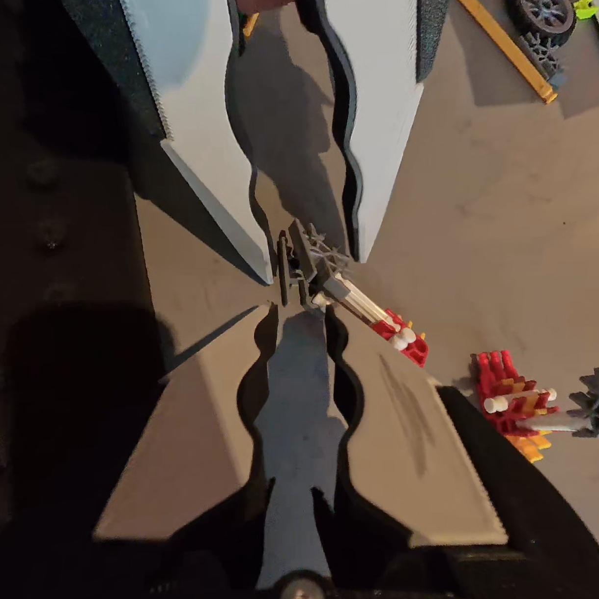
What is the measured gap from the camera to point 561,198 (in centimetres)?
22.4

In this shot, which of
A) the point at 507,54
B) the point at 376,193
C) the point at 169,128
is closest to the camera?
the point at 169,128

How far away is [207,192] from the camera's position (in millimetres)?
132

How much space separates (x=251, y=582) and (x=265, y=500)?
32mm

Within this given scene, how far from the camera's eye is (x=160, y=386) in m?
0.09

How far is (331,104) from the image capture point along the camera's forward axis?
204 mm

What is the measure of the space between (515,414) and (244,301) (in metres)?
0.12

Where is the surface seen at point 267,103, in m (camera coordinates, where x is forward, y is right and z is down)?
(0.195, -0.014, -0.087)

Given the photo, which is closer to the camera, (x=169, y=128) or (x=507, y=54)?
(x=169, y=128)

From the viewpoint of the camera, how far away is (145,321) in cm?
13.7

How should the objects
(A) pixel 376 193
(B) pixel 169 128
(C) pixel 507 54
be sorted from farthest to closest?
(C) pixel 507 54
(A) pixel 376 193
(B) pixel 169 128

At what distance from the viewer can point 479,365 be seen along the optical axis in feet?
0.57

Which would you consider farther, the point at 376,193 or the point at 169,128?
the point at 376,193

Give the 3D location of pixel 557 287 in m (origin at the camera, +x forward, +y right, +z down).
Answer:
(0.206, 0.134, -0.005)

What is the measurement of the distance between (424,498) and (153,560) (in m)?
0.04

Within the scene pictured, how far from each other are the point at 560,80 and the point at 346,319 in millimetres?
226

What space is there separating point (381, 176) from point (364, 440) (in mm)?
92

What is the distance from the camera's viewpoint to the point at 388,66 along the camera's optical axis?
119 mm

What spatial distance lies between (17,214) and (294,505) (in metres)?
0.14

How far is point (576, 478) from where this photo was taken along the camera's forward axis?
0.17 metres

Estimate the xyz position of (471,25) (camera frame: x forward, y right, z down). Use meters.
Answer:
(0.245, 0.097, -0.152)

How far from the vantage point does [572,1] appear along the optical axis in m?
0.26
